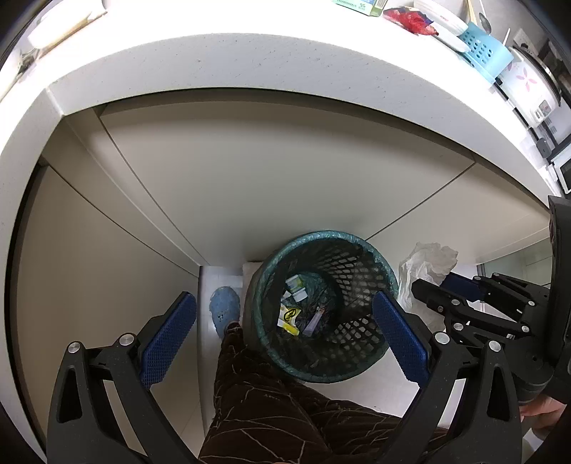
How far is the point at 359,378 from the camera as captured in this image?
78.3 centimetres

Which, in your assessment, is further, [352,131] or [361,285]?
[361,285]

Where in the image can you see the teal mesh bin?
(321, 306)

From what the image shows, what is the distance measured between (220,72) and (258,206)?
216 mm

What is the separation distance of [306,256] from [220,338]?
0.517 meters

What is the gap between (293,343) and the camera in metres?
0.450

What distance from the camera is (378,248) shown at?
0.510 meters

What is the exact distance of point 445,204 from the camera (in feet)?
0.899

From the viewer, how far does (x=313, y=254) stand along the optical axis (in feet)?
1.508

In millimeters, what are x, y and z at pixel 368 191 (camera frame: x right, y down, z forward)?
(106, -54, 259)

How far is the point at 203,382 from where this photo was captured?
0.666 m

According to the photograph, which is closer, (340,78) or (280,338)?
(340,78)

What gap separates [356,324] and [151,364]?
48.9 centimetres

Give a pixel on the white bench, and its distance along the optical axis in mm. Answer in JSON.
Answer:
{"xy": [249, 64], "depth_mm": 89}

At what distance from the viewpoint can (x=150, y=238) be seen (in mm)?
346

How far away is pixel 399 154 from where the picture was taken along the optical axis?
0.606 ft

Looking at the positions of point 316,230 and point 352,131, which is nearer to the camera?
point 352,131

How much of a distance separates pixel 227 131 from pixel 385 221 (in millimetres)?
295

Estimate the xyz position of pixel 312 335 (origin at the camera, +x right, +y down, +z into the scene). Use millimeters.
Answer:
(79, 274, 553)
